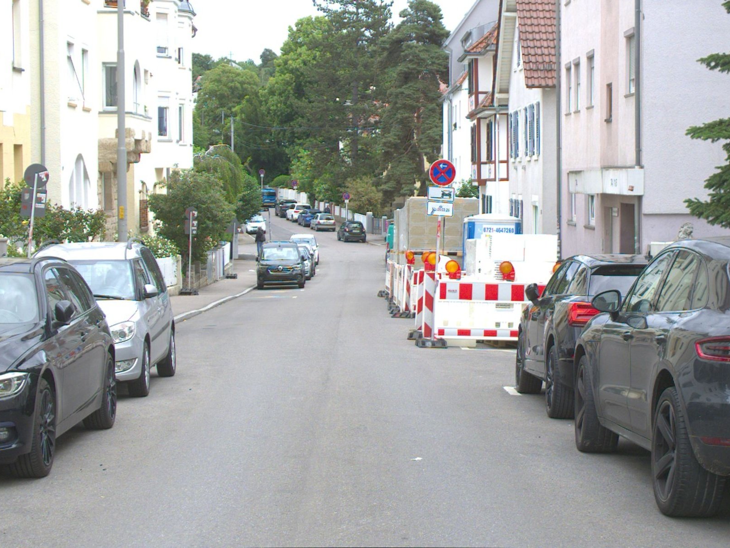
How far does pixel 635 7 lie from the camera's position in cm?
3279

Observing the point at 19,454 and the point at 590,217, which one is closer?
the point at 19,454

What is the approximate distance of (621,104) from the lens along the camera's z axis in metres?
34.7

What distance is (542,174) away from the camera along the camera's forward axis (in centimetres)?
5006

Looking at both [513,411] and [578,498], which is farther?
[513,411]

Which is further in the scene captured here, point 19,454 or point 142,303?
point 142,303

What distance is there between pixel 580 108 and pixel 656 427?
106 ft

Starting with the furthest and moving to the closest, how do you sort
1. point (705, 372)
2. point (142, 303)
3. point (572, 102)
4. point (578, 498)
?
point (572, 102)
point (142, 303)
point (578, 498)
point (705, 372)

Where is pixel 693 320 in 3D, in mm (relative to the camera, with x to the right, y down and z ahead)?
(1948, 274, 9272)

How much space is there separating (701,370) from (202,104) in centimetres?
5947

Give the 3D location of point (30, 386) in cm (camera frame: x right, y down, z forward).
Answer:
(-210, 70, 983)

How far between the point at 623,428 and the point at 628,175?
21718 mm

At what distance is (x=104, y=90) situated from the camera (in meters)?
46.3

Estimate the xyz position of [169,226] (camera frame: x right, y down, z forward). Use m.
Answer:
(-7.53, -1.80, 60.11)

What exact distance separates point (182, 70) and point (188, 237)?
8.54m

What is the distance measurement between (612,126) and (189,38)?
29.2 meters

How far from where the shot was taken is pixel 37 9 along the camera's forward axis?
3704 cm

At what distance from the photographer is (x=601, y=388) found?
37.7 feet

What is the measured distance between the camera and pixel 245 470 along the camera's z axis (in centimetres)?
1061

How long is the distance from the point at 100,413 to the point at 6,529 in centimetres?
351

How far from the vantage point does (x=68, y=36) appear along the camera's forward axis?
136 feet

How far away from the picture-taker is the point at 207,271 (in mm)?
55444

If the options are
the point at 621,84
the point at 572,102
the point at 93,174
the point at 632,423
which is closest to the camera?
the point at 632,423
